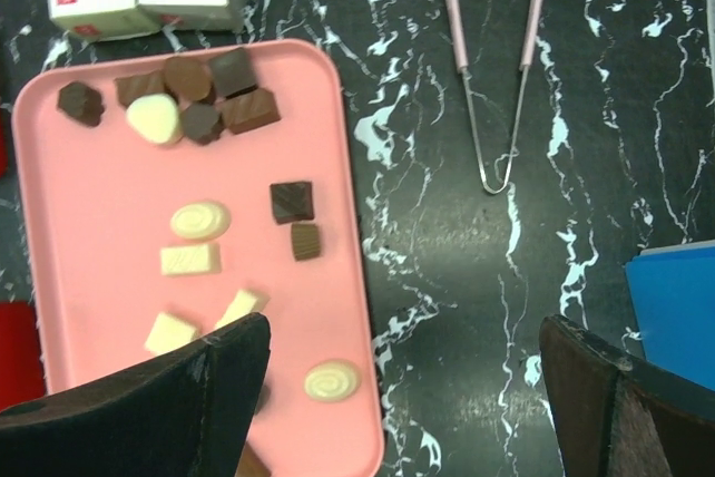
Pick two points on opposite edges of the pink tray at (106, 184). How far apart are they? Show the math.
Real span ≈ 22.2 cm
Edge pixels: (37, 301), (359, 262)
Apparent span = √((359 - 37)² + (301 - 262)²) = 324 px
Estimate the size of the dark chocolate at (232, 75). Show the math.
Real span ≈ 2.8 cm
Edge pixels: (225, 53), (239, 94)
Apparent span = √((239 - 225)² + (94 - 53)²) = 43 px
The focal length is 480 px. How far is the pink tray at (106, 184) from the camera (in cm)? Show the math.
Distance from the camera = focal length · real span / apparent span = 480 · 22.2 / 324 = 32.9 cm
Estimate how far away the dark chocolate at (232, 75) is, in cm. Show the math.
Distance from the camera = focal length · real span / apparent span = 480 · 2.8 / 43 = 31.3 cm
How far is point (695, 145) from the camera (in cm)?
33.2
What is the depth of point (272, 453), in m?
0.333
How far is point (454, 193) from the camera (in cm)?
33.3
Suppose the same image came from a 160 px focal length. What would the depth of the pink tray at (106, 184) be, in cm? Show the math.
Distance from the camera = focal length · real span / apparent span = 160 · 22.2 / 324 = 11.0 cm
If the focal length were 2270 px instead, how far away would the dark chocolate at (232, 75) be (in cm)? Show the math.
Distance from the camera = focal length · real span / apparent span = 2270 · 2.8 / 43 = 147.8 cm
